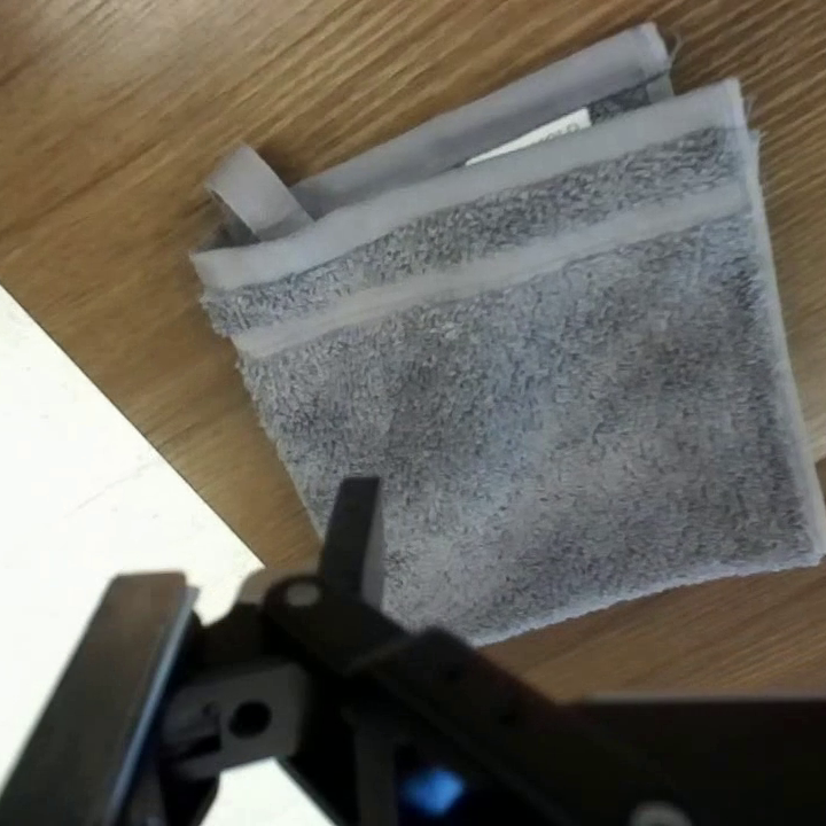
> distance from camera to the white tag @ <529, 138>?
approximately 0.256 metres
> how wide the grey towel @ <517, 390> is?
approximately 0.171 metres
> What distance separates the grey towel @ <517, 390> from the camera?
approximately 0.266 metres
